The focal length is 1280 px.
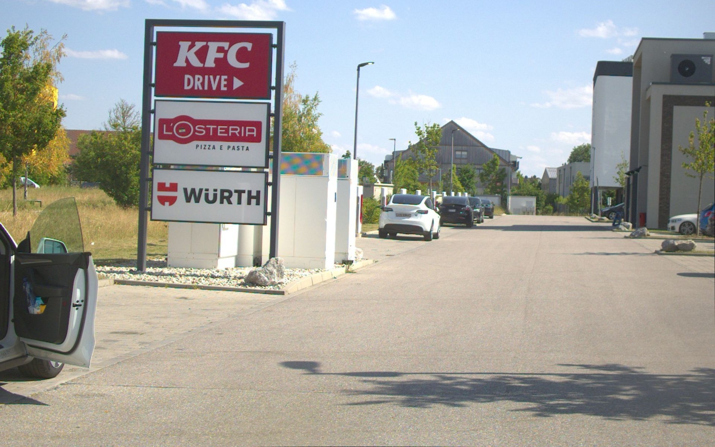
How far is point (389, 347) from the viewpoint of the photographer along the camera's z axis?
43.1ft

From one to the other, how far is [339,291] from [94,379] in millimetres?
10017

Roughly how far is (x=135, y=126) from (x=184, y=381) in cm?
4772

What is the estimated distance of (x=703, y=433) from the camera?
8.51m

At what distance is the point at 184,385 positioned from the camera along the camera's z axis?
10.5 m

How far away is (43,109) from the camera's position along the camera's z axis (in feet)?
123

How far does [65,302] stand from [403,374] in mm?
3219

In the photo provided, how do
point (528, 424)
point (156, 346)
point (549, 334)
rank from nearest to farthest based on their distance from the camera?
point (528, 424) < point (156, 346) < point (549, 334)

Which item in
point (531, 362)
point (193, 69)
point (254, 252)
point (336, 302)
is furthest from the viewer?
point (254, 252)

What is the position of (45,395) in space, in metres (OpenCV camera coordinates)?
(-2.38, 1.35, 9.81)

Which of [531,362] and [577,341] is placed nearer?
[531,362]

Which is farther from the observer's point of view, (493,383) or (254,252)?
(254,252)

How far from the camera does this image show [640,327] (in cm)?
1539

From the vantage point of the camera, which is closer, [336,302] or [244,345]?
[244,345]

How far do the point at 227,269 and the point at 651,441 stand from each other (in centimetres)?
1532

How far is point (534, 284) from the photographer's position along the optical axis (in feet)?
72.1

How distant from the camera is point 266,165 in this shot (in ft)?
70.4

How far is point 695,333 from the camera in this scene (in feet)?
48.8

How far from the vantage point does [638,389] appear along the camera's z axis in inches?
414

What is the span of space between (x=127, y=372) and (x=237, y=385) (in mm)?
1153

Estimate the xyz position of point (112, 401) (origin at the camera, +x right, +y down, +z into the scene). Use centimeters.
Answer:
(-183, 137, 963)

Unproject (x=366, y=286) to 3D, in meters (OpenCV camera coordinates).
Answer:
(0.20, 1.14, 21.74)

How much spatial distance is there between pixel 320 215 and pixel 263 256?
1.38m
